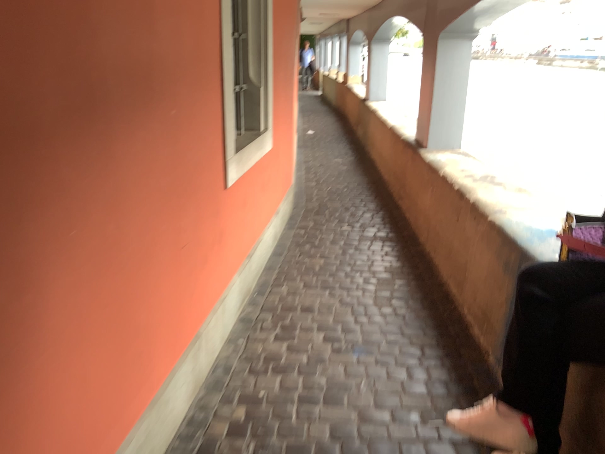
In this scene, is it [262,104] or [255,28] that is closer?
[255,28]

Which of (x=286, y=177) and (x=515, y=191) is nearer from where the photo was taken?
(x=515, y=191)

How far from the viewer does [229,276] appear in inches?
102

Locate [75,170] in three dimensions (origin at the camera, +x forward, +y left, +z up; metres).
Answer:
(1.14, 0.50, 0.13)

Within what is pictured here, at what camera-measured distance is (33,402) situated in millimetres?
1054

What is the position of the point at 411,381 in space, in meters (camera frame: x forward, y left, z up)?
(2.22, -0.50, -0.68)

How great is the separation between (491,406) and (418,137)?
286 cm

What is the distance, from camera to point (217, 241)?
2.34m

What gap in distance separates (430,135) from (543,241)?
1.96 m

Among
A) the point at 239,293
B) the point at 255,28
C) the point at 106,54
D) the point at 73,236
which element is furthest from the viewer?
the point at 255,28

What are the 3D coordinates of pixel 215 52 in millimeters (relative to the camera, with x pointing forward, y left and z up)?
(2080, 339, 721)

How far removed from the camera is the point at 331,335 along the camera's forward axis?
2.57 metres

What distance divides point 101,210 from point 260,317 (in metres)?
1.57

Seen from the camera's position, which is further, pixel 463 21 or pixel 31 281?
pixel 463 21

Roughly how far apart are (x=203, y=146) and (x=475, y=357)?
1.56 metres

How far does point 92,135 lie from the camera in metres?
1.20

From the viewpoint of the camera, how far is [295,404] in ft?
6.73

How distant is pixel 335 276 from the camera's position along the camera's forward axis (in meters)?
3.24

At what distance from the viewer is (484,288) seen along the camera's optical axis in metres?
2.35

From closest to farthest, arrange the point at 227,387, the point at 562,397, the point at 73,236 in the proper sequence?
the point at 73,236, the point at 562,397, the point at 227,387

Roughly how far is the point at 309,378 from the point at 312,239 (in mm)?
1759

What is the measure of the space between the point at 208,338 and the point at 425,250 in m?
1.82

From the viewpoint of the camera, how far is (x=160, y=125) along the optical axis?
1594 millimetres
